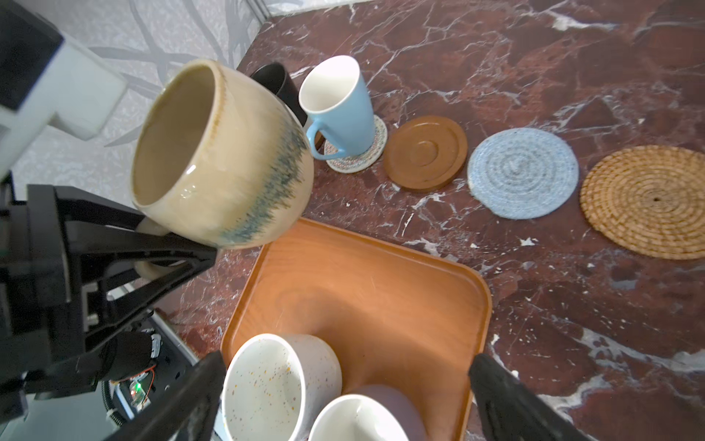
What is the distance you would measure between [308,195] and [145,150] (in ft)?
0.347

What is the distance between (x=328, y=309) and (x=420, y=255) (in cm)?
13.2

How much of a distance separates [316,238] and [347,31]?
1.392ft

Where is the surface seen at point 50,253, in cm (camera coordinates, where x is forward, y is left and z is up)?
(10.0, 11.8, -1.2)

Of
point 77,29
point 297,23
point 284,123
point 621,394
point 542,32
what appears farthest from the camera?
point 297,23

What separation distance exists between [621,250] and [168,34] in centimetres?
86.2

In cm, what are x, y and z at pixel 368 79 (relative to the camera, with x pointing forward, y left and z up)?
(44.2, -4.6, 23.8)

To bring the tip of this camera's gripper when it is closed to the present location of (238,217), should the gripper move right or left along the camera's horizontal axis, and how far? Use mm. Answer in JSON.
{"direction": "left", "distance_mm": 55}

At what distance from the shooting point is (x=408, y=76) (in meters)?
0.407

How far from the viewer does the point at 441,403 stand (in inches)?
9.41

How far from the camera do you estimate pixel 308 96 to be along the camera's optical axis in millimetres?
331

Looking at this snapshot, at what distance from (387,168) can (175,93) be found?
0.838 ft

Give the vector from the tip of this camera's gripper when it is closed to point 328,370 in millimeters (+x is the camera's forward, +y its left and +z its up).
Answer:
(151, 13, -87)

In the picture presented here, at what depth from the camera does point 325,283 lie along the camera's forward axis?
333mm

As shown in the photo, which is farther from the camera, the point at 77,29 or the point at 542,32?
the point at 77,29

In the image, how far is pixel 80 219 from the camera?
132 mm

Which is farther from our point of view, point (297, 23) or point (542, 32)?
point (297, 23)

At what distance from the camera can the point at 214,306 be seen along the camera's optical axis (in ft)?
1.317

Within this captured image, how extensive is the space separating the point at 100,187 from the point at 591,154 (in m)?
0.856

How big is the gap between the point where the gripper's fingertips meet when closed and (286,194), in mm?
90

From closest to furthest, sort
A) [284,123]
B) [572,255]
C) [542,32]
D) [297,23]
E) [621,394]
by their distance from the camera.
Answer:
1. [284,123]
2. [621,394]
3. [572,255]
4. [542,32]
5. [297,23]

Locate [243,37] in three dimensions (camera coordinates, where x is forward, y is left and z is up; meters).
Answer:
(0.712, 0.283, 0.495)

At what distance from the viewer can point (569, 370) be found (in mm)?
215

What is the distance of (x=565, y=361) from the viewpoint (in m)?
0.218

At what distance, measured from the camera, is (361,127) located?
33.0 centimetres

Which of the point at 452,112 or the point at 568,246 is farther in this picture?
the point at 452,112

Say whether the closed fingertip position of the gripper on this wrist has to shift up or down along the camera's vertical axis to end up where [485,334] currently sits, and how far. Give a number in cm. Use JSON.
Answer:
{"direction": "down", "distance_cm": 4.9}
